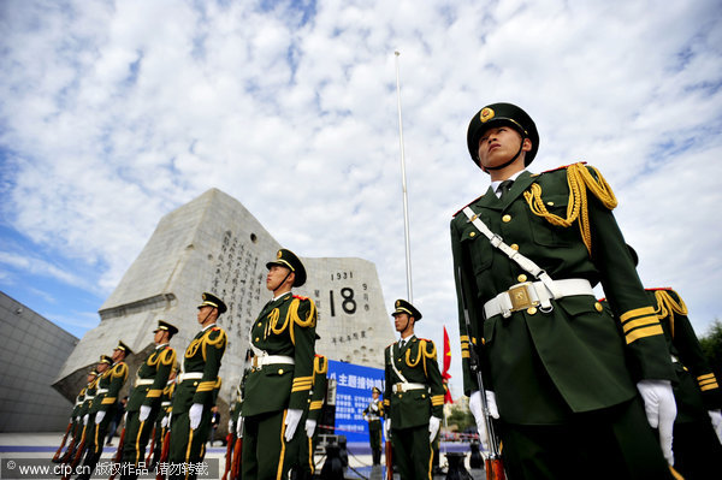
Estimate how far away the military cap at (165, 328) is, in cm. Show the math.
Endpoints: (156, 325), (178, 332)
Physical size ~ 29.8 cm
Size in the image = sqrt((178 - 156)**2 + (332 - 325)**2) = 23 px
Focal length ~ 340 px
Distance = focal length * physical size / size in the image = 340 * 29.8 / 23 = 440.5 cm
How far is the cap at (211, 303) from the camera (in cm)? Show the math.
Endpoints: (201, 300), (227, 307)
Physical size ~ 26.8 cm
Size in the image = sqrt((227 - 201)**2 + (307 - 300)**2) = 27 px
Distance = focal length * physical size / size in the image = 340 * 26.8 / 27 = 337.5 cm
